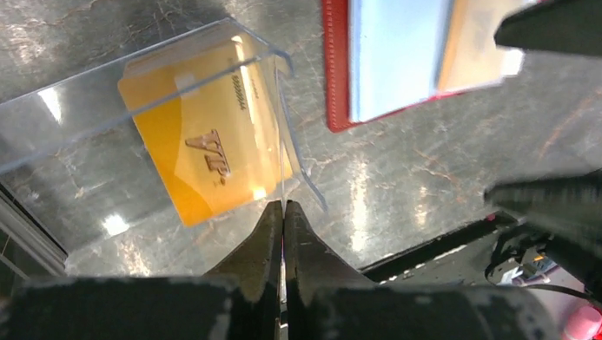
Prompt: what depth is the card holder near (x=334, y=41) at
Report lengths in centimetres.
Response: About 20.8 cm.

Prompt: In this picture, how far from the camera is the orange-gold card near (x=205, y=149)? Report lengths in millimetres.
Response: About 179 mm.

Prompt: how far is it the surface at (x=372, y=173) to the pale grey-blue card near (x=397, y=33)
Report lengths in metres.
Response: About 0.108 m.

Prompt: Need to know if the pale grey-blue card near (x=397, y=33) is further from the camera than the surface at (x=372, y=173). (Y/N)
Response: N.

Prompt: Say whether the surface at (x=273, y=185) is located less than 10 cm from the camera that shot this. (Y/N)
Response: N.

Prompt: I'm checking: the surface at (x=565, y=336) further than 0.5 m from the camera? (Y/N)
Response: Y.

